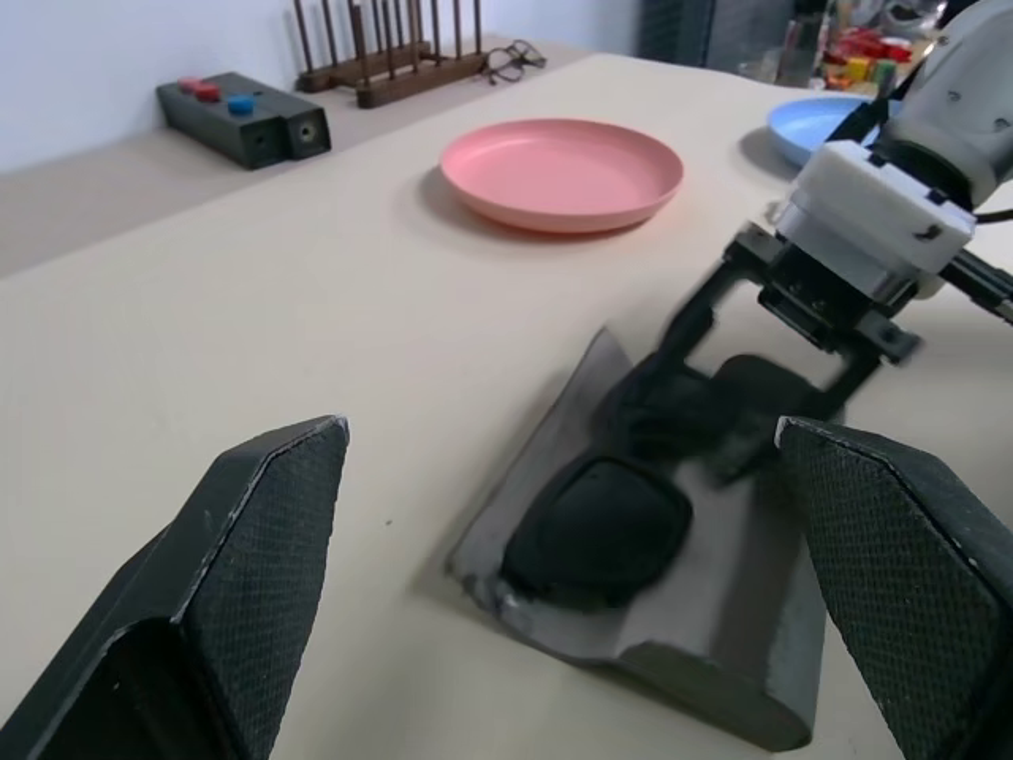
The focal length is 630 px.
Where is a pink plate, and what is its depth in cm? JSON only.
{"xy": [546, 174], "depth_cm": 50.6}
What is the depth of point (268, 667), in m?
0.070
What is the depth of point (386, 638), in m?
0.207
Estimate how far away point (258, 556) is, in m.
0.069
